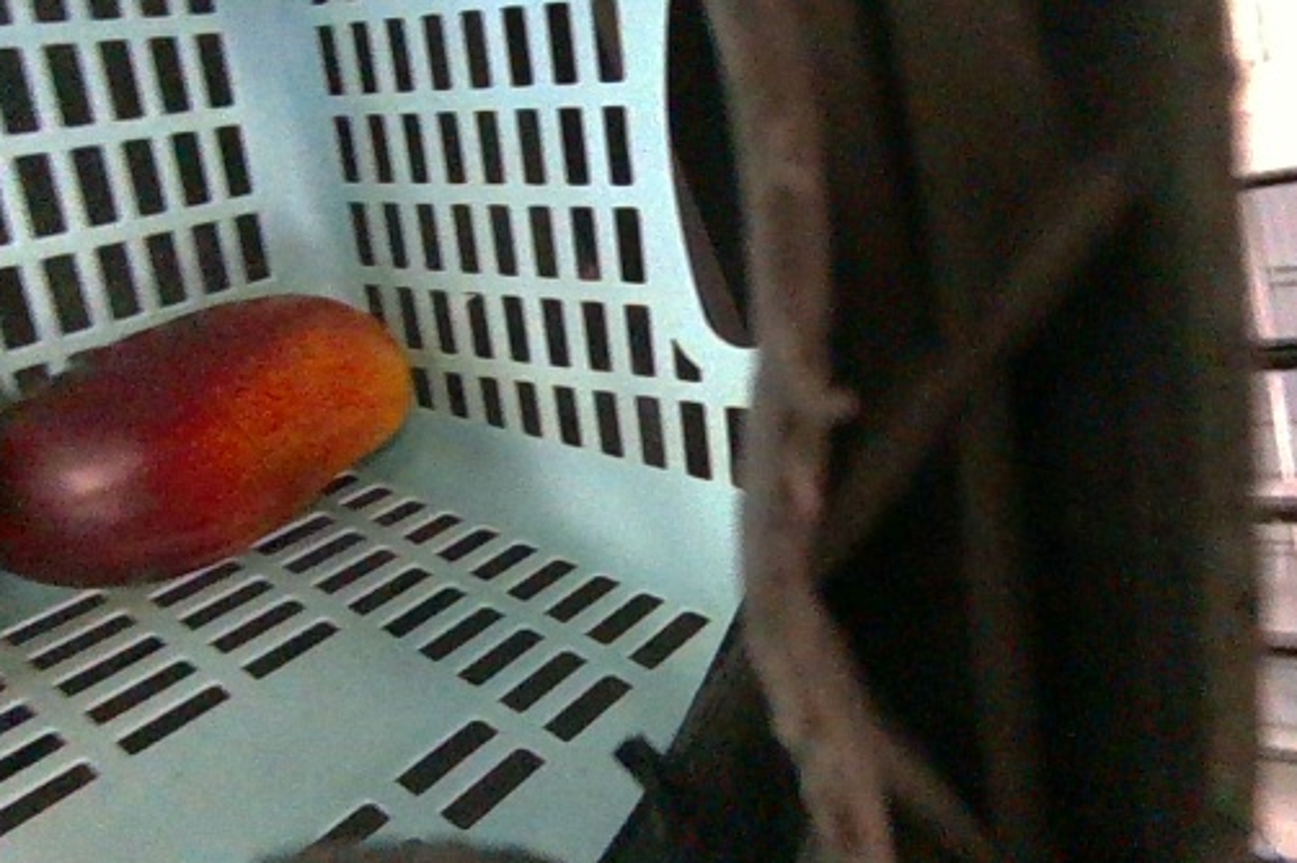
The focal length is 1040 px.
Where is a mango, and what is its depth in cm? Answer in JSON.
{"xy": [195, 435], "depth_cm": 27.8}
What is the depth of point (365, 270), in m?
0.33
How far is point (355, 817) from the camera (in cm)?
21.7
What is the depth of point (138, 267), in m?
0.30
